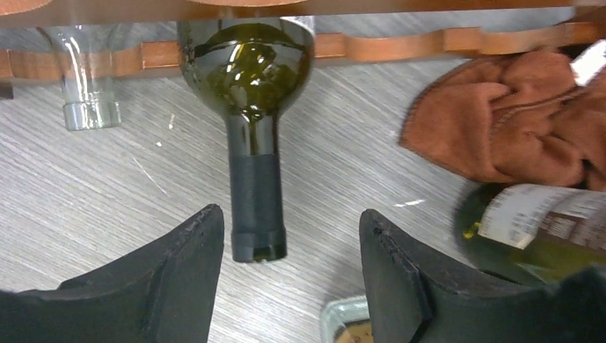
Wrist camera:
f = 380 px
From the camera, how far is point (x=544, y=190) (inches)? Tell me briefly.
Answer: Somewhere near 9.6 in.
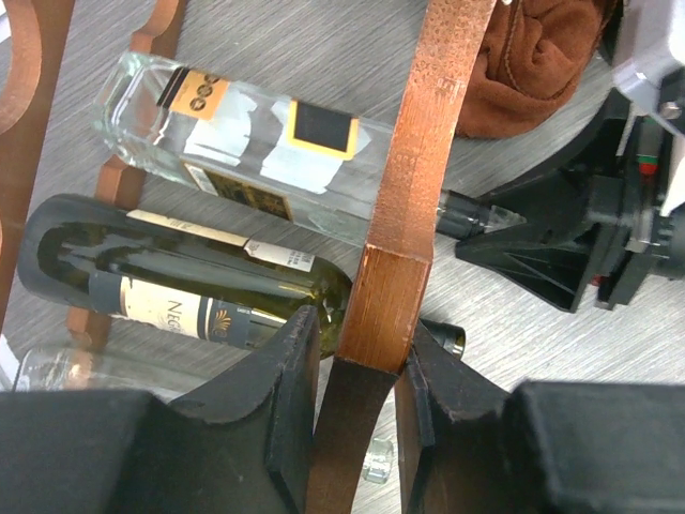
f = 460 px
From the camera, how far is point (x=518, y=206) (inches)? Tell me briefly.
Answer: Somewhere near 11.2 in.
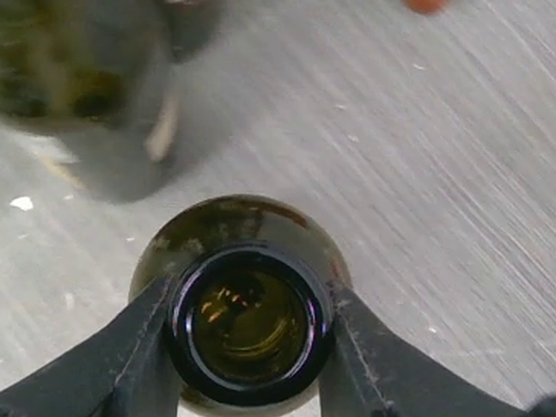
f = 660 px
From the camera, how far is point (x=147, y=297) (inches)? Tell me briefly.
Answer: Somewhere near 5.0 in.
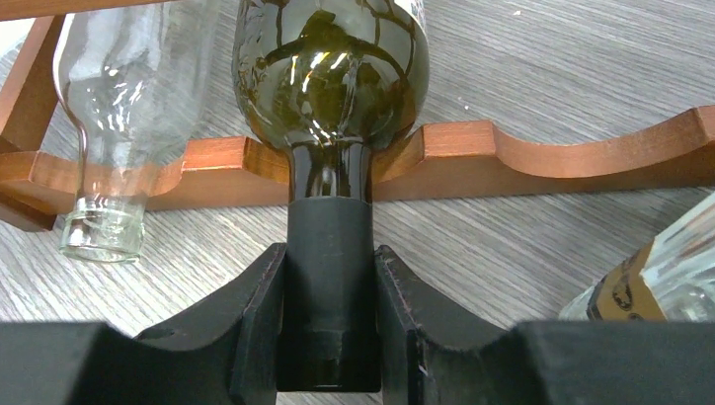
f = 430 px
From the camera, how far is point (x=53, y=212) (inches)? Tell me briefly.
Answer: Somewhere near 8.1 in.
